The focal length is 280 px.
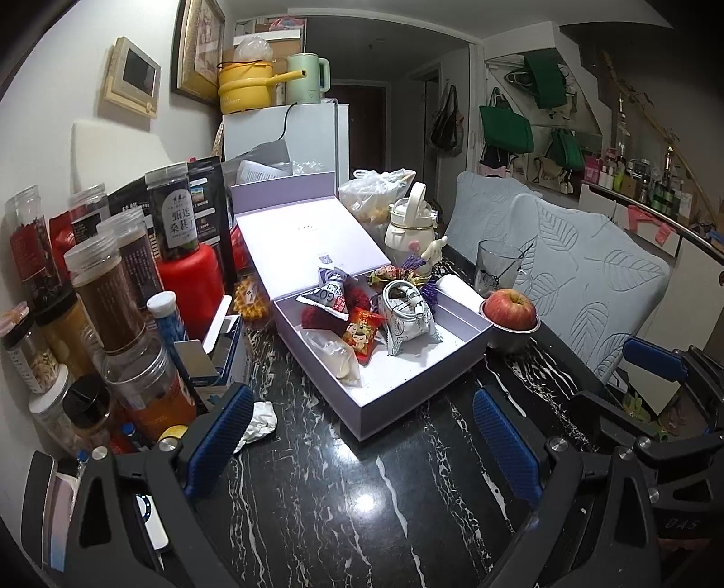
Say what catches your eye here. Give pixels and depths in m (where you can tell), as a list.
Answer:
- clear bag (335,358)
- crumpled white tissue (258,421)
- red snack packet (362,333): 0.367 m
- metal bowl (511,341): 0.346 m
- silver pouch (407,317): 0.358 m
- open lavender box (407,389): 0.273 m

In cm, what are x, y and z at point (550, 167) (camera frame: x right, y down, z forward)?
(170.2, -124.3, 182.2)

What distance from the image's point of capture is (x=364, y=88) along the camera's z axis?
3004mm

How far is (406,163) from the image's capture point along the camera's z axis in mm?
3254

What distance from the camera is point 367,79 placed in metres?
2.910

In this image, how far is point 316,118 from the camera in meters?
0.908

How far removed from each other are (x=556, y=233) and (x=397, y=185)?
39.5 centimetres

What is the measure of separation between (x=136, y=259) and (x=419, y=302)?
34.6 cm

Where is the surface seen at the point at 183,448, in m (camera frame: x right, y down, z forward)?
(-0.054, 0.044, 0.064)

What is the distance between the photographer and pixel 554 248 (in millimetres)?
520

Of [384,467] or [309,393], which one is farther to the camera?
[309,393]

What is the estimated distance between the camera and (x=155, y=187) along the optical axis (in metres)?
0.236

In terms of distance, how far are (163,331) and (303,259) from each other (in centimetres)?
26.2

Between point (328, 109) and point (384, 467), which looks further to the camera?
point (328, 109)

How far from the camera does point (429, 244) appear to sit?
1.624ft

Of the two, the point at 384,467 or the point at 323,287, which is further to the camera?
the point at 323,287

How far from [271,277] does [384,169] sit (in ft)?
12.668

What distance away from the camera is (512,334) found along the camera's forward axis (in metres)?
0.335
